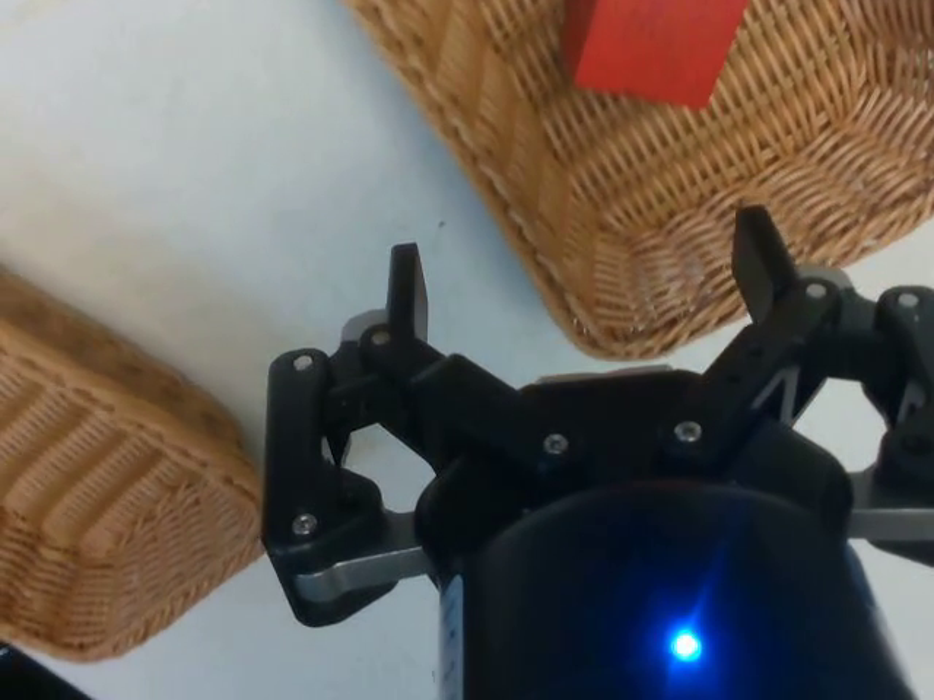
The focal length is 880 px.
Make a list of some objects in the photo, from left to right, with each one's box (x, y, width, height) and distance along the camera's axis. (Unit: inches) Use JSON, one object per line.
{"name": "brown wicker basket", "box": [0, 268, 260, 393], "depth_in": 20.3}
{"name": "brown wicker basket", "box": [346, 0, 588, 357], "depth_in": 14.9}
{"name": "red block", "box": [563, 0, 186, 108], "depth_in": 11.9}

